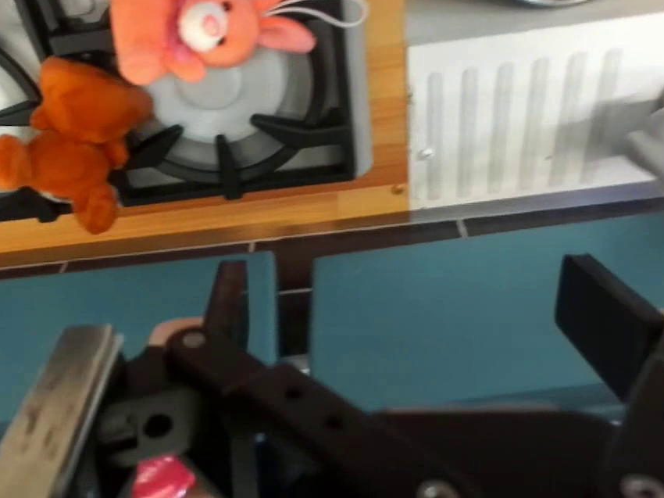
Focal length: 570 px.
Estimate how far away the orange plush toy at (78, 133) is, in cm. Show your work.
Actual size ≈ 6.8 cm
Opposite edges: (48, 194), (109, 72)
Size in pixels = √((109 - 48)² + (194 - 72)²) = 136 px
Distance = focal length · actual size / size in pixels = 570 · 6.8 / 136 = 28.5 cm
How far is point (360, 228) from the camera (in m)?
0.37
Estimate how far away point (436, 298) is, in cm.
28.0
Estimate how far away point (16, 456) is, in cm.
8.2
